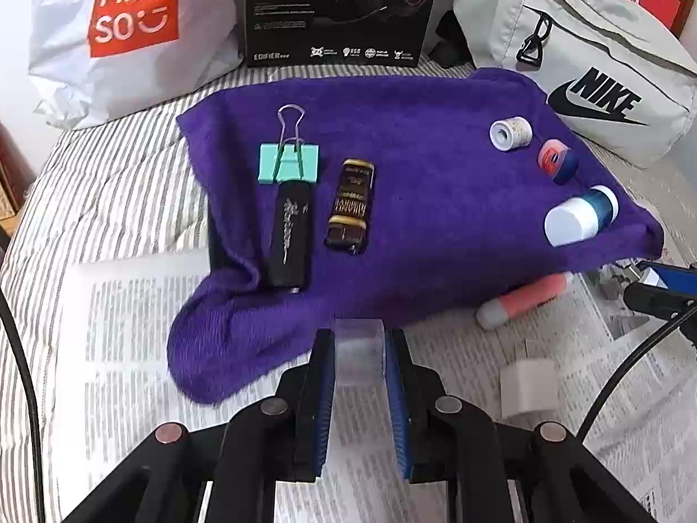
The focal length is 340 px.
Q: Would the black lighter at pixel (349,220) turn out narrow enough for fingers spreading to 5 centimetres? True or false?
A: true
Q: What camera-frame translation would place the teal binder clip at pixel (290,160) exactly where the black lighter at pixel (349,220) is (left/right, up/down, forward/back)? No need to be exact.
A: right: 4 centimetres, down: 5 centimetres, back: 2 centimetres
